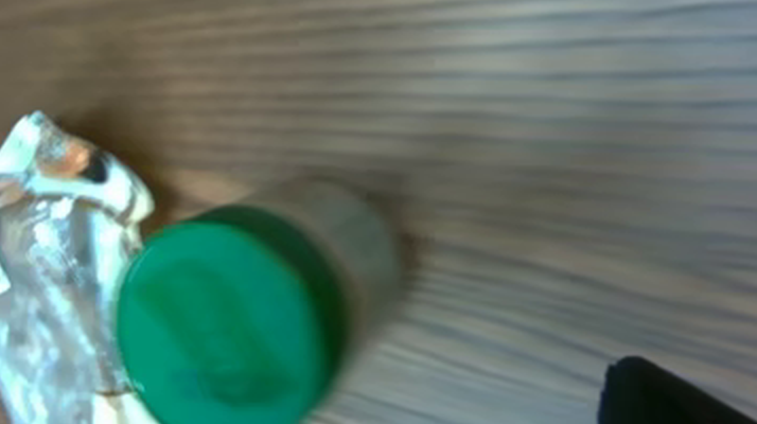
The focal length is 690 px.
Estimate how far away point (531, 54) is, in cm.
22.6
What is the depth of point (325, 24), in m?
0.256
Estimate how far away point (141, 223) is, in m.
0.297
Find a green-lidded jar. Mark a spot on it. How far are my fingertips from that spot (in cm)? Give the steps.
Where the fingertips would meet: pixel (291, 389), depth ≈ 9.5 cm
Green-lidded jar: pixel (263, 285), depth ≈ 17.8 cm
Forward = object depth − fingertip depth = 17.8 − 9.5 = 8.3 cm
Right of the fingertips ≈ -0.7 cm
Down from the fingertips ≈ 0.3 cm
Straight-line distance = √(forward² + right² + down²) = √(8.3² + (-0.7)² + 0.3²) = 8.3 cm
